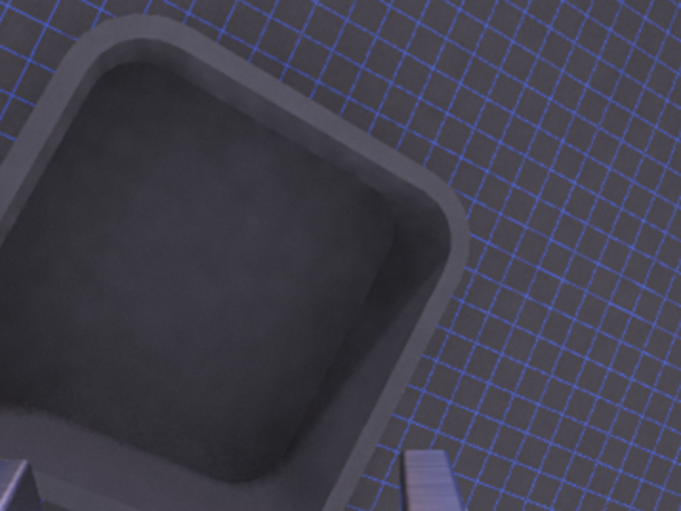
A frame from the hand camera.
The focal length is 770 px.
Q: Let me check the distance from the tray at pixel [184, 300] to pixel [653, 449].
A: A straight line from the tray at pixel [184, 300] to pixel [653, 449] would be 15.1 centimetres long.
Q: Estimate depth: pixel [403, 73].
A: Pixel [403, 73] lies at roughly 20.2 centimetres from the camera.
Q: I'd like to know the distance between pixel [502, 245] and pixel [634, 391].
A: As the crow flies, pixel [502, 245] to pixel [634, 391] is 6.5 centimetres.
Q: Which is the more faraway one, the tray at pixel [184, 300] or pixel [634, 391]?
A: In this photo, of the tray at pixel [184, 300] and pixel [634, 391], the more distant one is pixel [634, 391].
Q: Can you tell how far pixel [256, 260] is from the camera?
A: Relative to the camera, pixel [256, 260] sits at a depth of 19.3 centimetres.
